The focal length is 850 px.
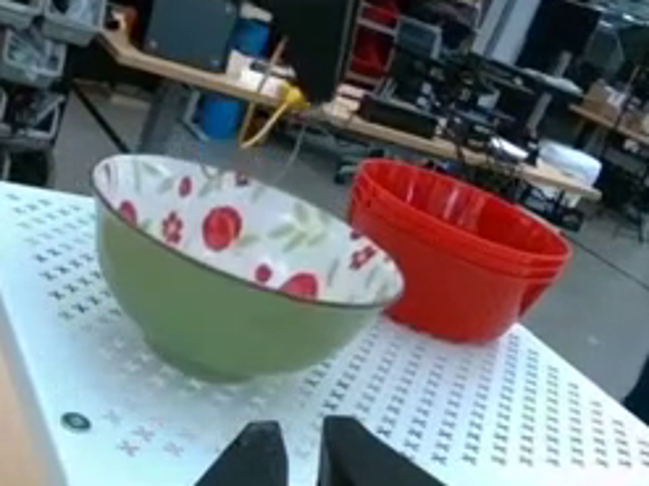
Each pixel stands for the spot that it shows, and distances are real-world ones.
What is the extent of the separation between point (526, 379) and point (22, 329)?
265mm

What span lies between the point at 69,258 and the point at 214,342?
10.0cm

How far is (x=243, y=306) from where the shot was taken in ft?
0.909

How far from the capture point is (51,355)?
0.912 ft

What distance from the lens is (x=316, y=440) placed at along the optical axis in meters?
0.299

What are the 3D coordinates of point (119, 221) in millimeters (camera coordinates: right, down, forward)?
(-69, -7, 280)

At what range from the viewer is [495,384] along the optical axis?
42.0 cm

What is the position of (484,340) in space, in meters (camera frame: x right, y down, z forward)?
(0.084, 0.053, 0.464)

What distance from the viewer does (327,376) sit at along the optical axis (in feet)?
1.160

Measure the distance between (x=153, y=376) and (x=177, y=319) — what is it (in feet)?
0.078

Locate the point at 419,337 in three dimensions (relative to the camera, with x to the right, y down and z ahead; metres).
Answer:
(0.047, 0.049, 0.441)

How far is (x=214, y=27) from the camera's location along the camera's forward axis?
94.49 inches

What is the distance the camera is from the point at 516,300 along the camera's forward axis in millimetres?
454

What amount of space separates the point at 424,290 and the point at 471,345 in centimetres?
4.2

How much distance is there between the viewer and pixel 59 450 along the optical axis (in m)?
0.235

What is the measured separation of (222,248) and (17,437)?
8.52 inches

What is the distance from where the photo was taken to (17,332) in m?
0.284

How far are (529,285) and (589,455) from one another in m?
0.095
